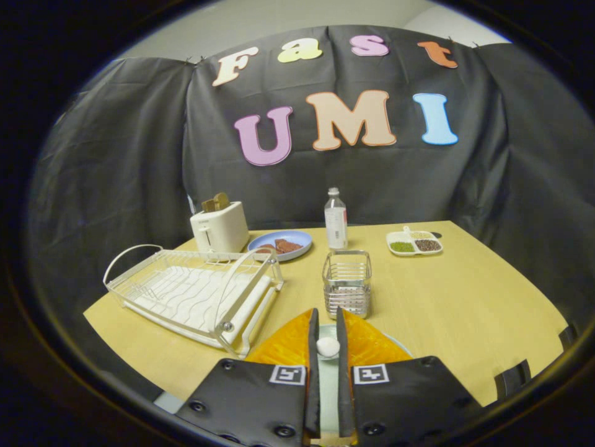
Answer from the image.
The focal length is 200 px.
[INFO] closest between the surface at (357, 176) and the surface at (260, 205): surface at (357, 176)
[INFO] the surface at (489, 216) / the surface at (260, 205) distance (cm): 109.4
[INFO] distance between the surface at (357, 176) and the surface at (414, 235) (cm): 37.4
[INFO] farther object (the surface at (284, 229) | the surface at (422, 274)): surface at (284, 229)
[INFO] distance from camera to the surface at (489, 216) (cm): 60.9
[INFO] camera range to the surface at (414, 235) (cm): 55.3
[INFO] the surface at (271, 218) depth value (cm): 97.4
